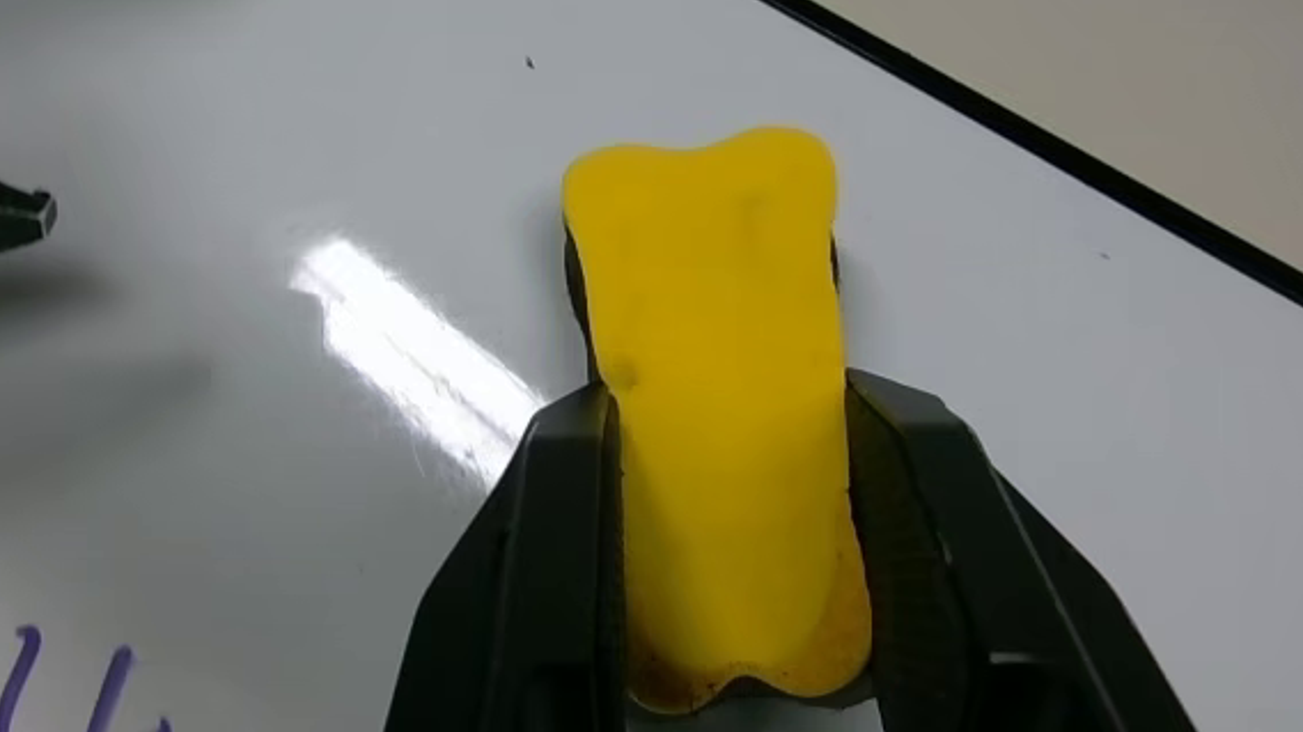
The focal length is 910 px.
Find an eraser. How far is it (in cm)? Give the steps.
Pixel: (719, 398)
Edges: (694, 148), (759, 683)
Size in the image = sqrt((759 - 694)**2 + (683 - 148)**2) = 539 px
Real size ~ 6.1 cm
Depth = focal length * real size / size in the image = 910 * 6.1 / 539 = 10.3 cm
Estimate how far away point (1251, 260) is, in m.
0.12
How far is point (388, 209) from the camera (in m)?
0.14
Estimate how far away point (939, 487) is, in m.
0.07
